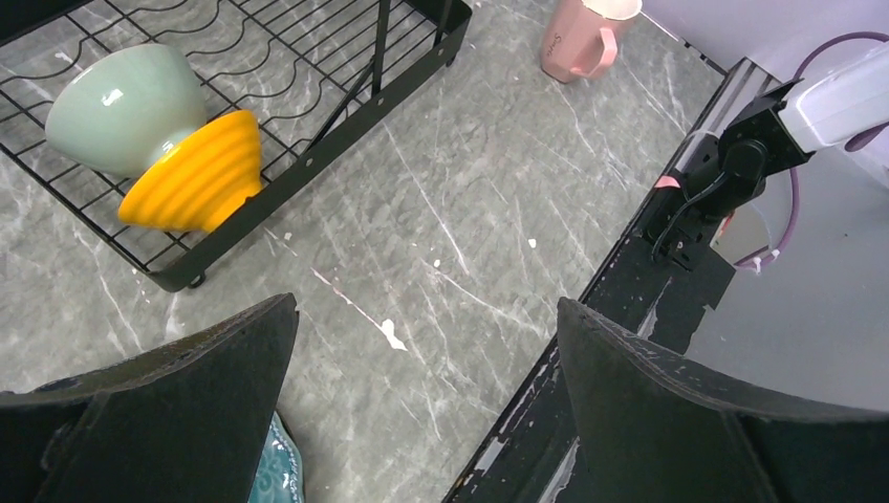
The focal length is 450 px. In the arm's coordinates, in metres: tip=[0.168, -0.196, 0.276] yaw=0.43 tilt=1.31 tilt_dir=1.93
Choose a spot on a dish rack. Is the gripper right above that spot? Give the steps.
Dish rack: at (309, 62)
Spot straight below the gripper: (366, 395)
Error right in the picture ≈ -0.087 m
Error up in the picture ≈ 0.331 m
Picture right, in the arm's axes = (cos(yaw), sin(yaw)) = (cos(0.43), sin(0.43)) = (0.909, 0.417)
Picture up, in the arm's axes = (-sin(yaw), cos(yaw)) = (-0.417, 0.909)
Move = error right × picture right + error up × picture up = -0.087 × (0.909, 0.417) + 0.331 × (-0.417, 0.909) = (-0.217, 0.265) m
Goal = tip + move = (0.168, -0.196) + (-0.217, 0.265) = (-0.049, 0.069) m
Length of the move = √((-0.217)² + 0.265²) = 0.343 m
Lined up (within 0.02 m)? 0.343 ≥ 0.02, so no
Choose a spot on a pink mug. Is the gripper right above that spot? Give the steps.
Pink mug: at (587, 21)
Spot straight below the gripper: (366, 395)
Error right in the picture ≈ 0.194 m
Error up in the picture ≈ 0.370 m
Picture right, in the arm's axes = (cos(yaw), sin(yaw)) = (cos(0.43), sin(0.43)) = (0.909, 0.417)
Picture up, in the arm's axes = (-sin(yaw), cos(yaw)) = (-0.417, 0.909)
Move = error right × picture right + error up × picture up = 0.194 × (0.909, 0.417) + 0.370 × (-0.417, 0.909) = (0.022, 0.417) m
Goal = tip + move = (0.168, -0.196) + (0.022, 0.417) = (0.190, 0.221) m
Length of the move = √(0.022² + 0.417²) = 0.418 m
Lined up (within 0.02 m)? 0.418 ≥ 0.02, so no
